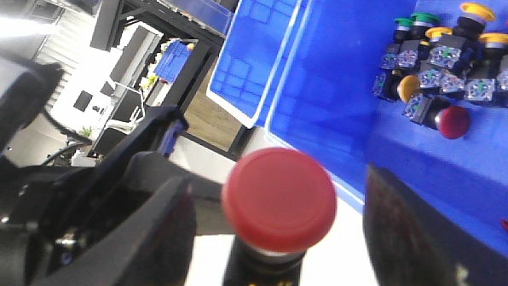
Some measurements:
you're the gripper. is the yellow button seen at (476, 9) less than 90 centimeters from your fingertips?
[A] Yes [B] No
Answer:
A
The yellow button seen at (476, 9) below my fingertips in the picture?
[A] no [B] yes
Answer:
A
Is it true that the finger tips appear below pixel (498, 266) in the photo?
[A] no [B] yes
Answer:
A
